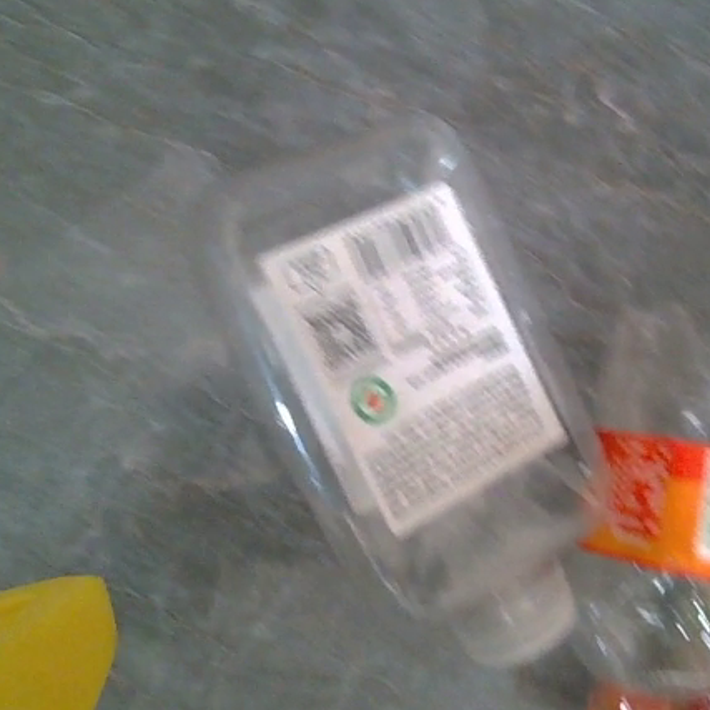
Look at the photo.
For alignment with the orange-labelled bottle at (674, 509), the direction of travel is right.
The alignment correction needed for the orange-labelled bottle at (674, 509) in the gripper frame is 3.0 in to the right and 2.4 in down.
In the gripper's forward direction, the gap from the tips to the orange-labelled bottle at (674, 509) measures 3.7 in.
